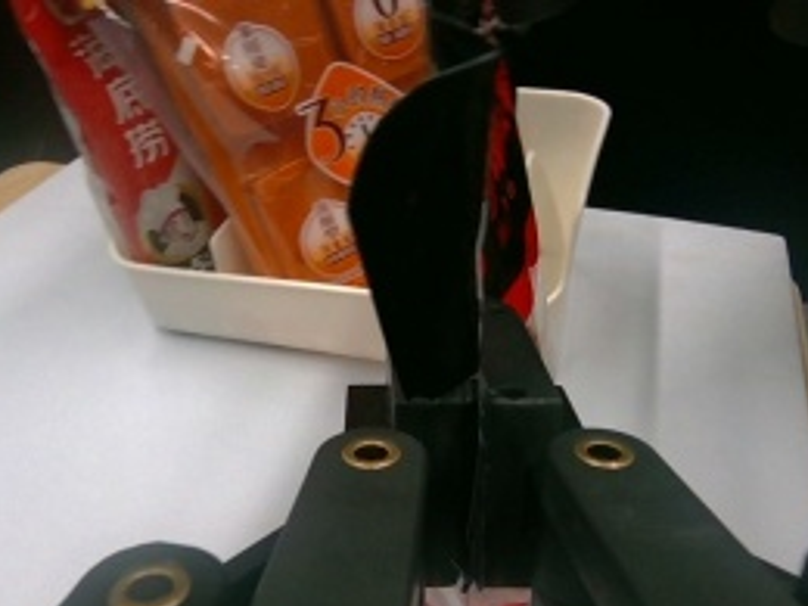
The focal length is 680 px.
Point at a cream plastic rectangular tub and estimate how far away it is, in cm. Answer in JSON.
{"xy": [212, 303], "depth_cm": 33.0}
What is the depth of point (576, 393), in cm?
32.5
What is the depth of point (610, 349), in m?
0.348
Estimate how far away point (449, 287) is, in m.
0.087
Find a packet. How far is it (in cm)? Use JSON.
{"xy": [160, 209], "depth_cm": 31.8}
